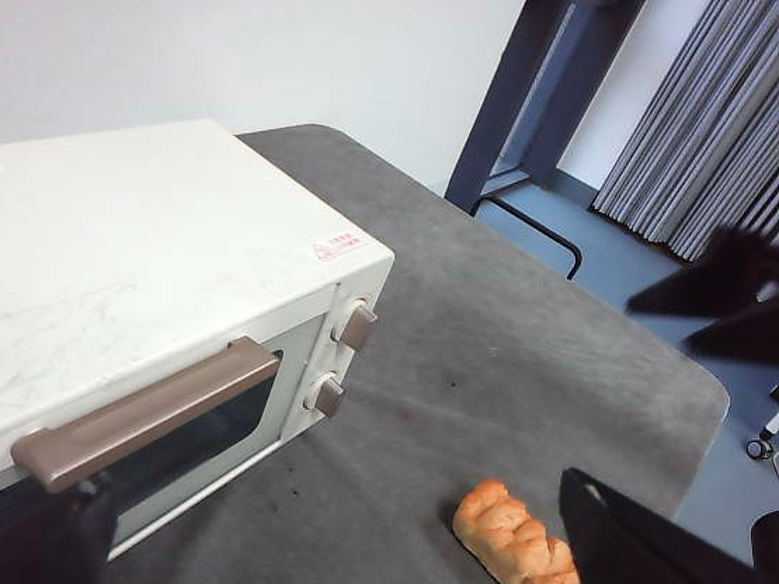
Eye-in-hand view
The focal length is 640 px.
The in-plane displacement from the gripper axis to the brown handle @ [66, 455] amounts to 115 millimetres to the left and 69 millimetres down.
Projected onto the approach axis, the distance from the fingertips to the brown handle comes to 128 millimetres.
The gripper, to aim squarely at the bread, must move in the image down.
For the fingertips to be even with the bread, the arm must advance 291 millimetres.
